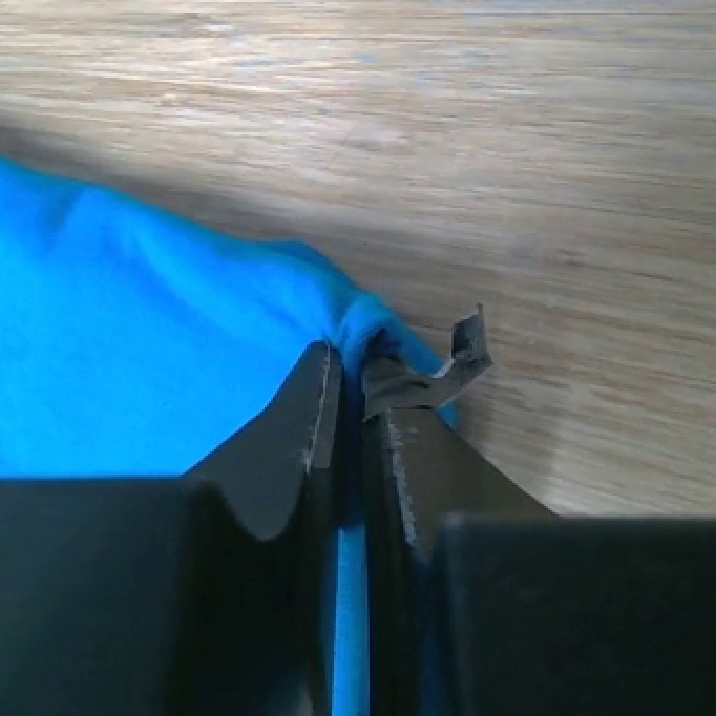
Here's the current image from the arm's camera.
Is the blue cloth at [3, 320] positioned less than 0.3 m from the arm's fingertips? yes
